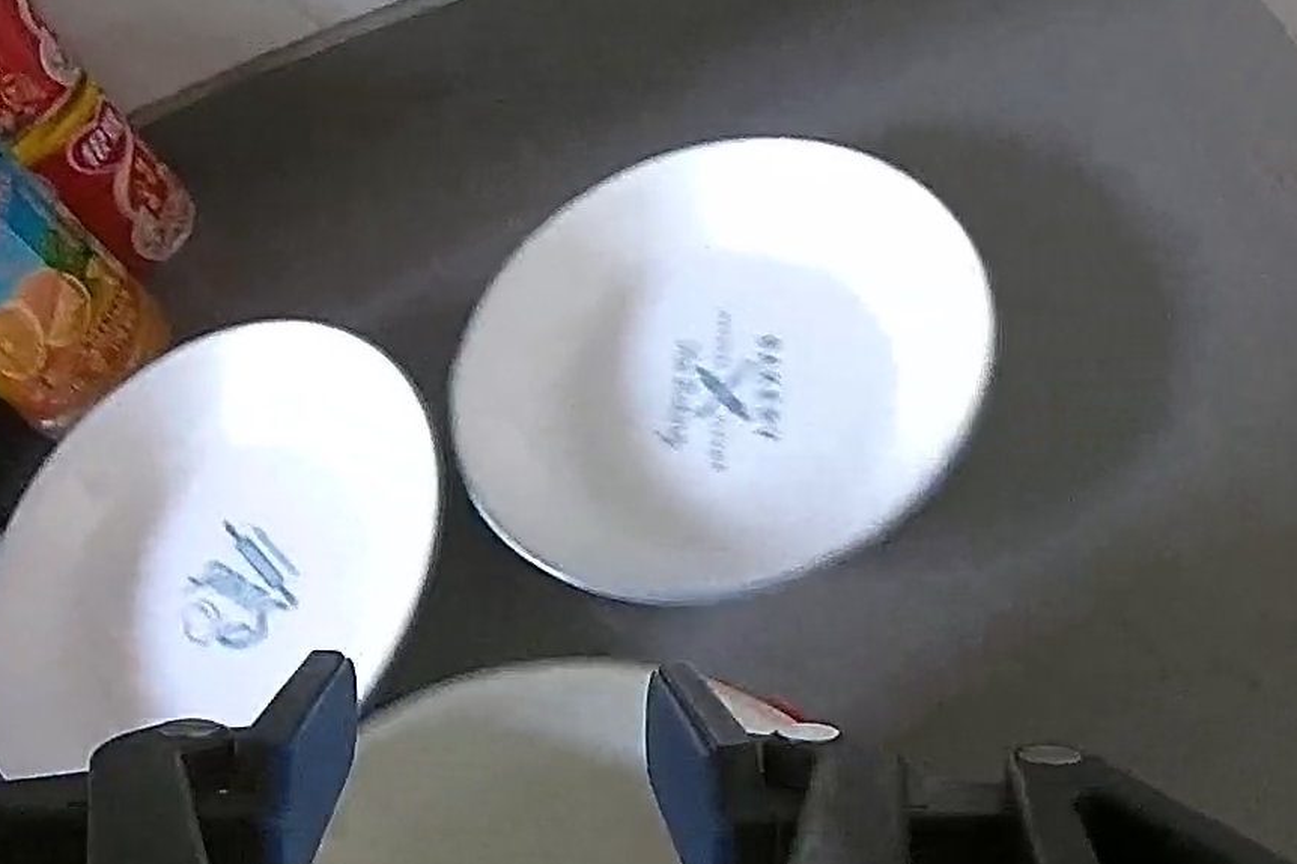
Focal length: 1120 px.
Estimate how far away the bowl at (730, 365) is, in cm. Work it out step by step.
Physical span ≈ 17.1 cm
Edge pixels: (460, 458), (986, 277)
Span in the image = √((986 − 460)² + (458 − 277)²) = 556 px
Distance = focal length × physical span / span in the image = 1120 × 17.1 / 556 = 34.4 cm
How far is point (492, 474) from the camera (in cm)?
34.9
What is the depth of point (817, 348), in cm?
35.0
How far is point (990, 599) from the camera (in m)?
0.29
